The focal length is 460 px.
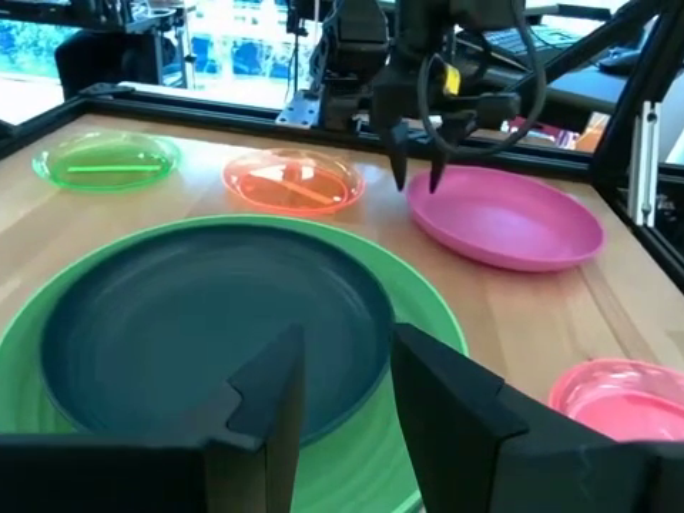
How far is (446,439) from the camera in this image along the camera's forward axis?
0.076 metres

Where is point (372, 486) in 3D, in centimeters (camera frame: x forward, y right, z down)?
(21.1, 1.4, 10.5)

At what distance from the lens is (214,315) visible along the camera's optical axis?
0.977 feet

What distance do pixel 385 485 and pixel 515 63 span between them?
856 millimetres

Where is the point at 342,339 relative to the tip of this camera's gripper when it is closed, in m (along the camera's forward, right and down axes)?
(0.181, -0.001, 0.032)

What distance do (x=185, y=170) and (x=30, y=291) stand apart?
242 millimetres

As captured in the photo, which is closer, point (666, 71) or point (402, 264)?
point (402, 264)

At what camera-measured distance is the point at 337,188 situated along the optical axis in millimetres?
527

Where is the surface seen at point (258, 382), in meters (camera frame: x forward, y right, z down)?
(0.072, -0.013, 0.020)

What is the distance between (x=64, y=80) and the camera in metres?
2.093

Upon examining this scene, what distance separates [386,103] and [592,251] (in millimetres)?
232

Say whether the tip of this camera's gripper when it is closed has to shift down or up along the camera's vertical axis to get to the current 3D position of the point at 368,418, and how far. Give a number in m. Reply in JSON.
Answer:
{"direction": "down", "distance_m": 0.070}

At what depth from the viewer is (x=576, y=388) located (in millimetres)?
316

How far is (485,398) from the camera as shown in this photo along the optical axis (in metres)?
0.071

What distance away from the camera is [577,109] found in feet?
2.645

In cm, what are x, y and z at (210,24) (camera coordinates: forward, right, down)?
(268.3, -78.5, -137.5)

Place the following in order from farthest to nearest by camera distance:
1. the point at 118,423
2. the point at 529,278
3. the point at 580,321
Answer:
the point at 529,278, the point at 580,321, the point at 118,423

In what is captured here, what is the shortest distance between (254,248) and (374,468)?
0.175 meters

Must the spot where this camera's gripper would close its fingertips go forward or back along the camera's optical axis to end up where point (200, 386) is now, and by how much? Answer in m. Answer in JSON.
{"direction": "forward", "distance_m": 0.144}

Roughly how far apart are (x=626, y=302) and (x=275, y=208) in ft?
1.084

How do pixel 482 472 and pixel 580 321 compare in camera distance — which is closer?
pixel 482 472

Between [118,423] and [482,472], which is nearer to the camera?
[482,472]

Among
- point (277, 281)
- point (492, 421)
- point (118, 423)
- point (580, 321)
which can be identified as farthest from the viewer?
point (580, 321)

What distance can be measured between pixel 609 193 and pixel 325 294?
46.7 cm

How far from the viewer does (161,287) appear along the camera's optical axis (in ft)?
0.991

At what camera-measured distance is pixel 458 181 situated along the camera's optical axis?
0.561m

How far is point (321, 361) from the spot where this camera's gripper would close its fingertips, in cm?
17.5
